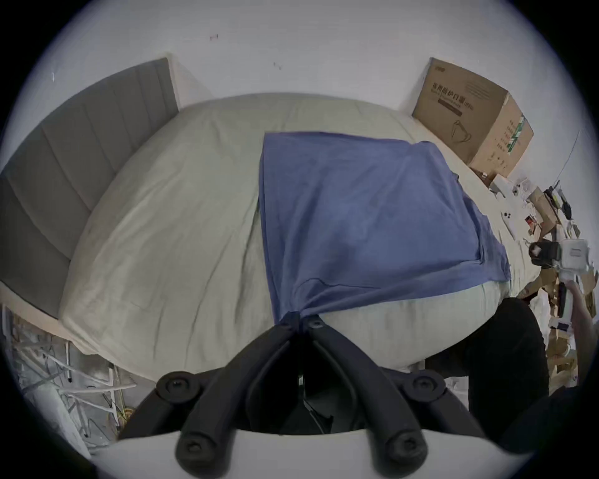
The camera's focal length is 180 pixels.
Of the surface at [336, 164] and the surface at [313, 336], nearest the camera position is the surface at [313, 336].
The vector from the surface at [254, 107] to the surface at [336, 164] has a length of fifty-two centimetres.
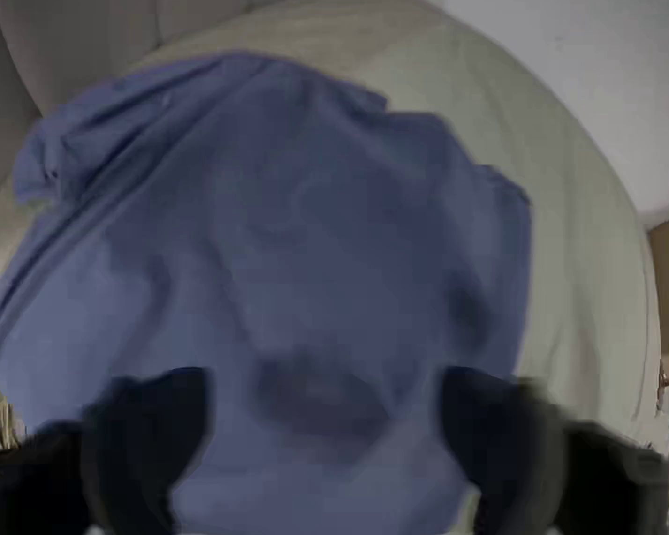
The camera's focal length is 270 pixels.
Of the surface at [383, 84] and the surface at [447, 36], nearest the camera position is the surface at [383, 84].
The vector from the surface at [447, 36] to the surface at [418, 79] has a length of twenty-three centimetres.
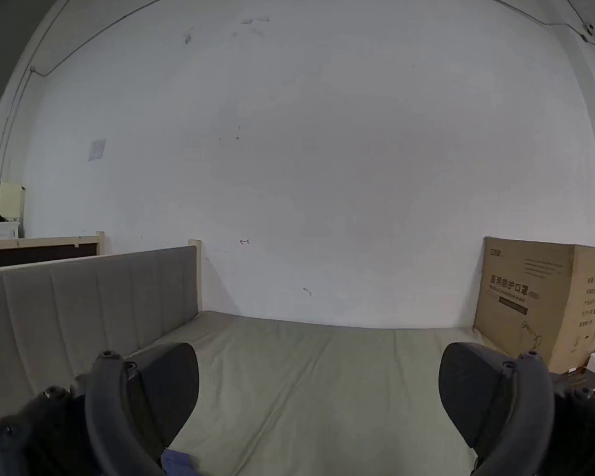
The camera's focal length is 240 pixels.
The vector from the surface at [206, 185] to the surface at [322, 299] has a length of eighty-five centimetres.
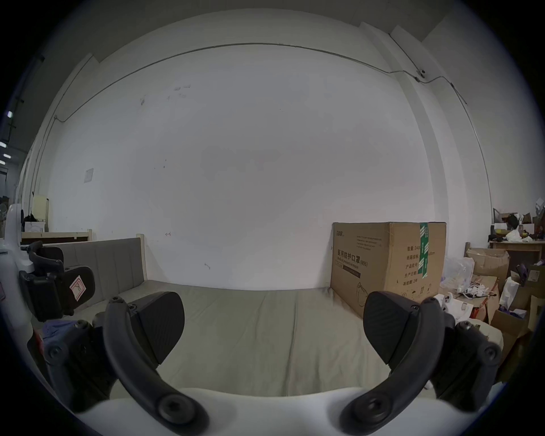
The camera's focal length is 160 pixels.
The vector from the surface at [242, 299] to the surface at [192, 231] has a length of fifty-nine centimetres.
